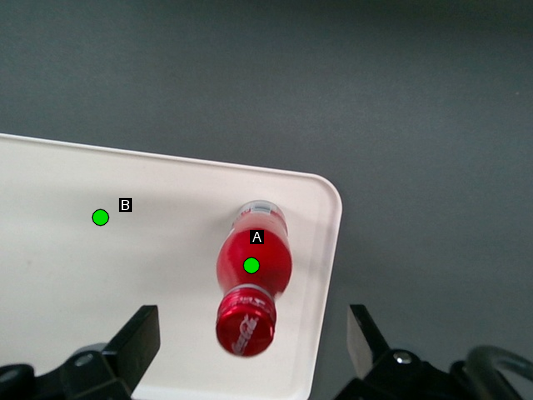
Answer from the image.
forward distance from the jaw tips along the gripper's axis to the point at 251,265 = 2.6 cm
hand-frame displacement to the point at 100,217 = left: 16.3 cm, up: 1.5 cm, forward: 16.9 cm
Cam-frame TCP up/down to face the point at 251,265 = up
